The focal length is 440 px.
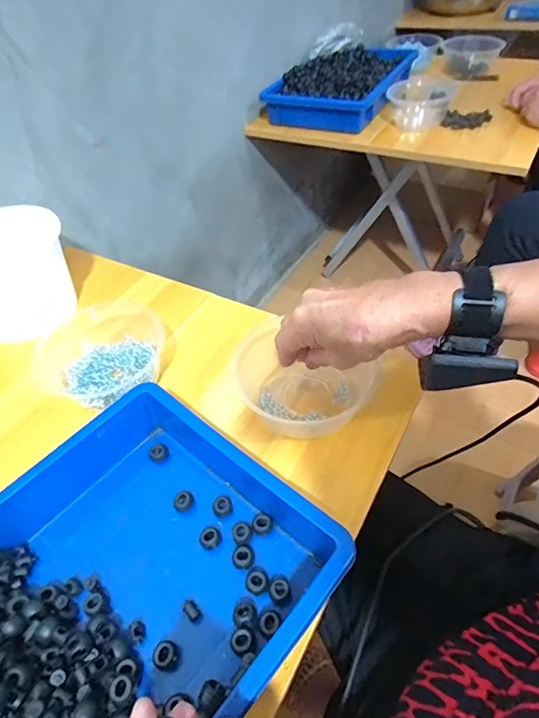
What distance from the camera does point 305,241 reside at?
1584 millimetres

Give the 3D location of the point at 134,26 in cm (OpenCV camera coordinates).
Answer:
(-21.6, -53.4, 70.2)

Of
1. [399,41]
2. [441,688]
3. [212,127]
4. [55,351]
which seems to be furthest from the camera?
[399,41]

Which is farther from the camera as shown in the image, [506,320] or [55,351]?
[55,351]

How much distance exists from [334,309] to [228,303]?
23.0 centimetres

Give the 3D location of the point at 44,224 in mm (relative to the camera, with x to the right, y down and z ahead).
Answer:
(-285, -170, 554)

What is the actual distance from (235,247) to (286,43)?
1.611ft

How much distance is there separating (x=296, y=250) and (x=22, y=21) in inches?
40.35

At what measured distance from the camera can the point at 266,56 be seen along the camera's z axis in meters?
1.00

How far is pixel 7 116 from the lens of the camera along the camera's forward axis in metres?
0.58

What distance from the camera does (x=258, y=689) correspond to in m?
0.26

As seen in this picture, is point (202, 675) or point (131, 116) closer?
point (202, 675)

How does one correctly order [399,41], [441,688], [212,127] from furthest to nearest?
[399,41] → [212,127] → [441,688]

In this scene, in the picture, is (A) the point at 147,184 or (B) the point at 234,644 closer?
(B) the point at 234,644

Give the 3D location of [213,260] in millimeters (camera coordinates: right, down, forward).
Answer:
(-139, -243, 1078)

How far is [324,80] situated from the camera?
3.405ft

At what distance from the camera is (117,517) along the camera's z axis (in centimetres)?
40.2

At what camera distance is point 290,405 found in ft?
1.54

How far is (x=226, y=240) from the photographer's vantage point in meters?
1.11

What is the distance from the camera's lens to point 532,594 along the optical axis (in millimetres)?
353

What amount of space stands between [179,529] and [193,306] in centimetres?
29.3

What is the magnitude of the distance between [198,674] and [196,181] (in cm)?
90.7

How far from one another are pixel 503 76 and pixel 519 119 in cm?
30.3
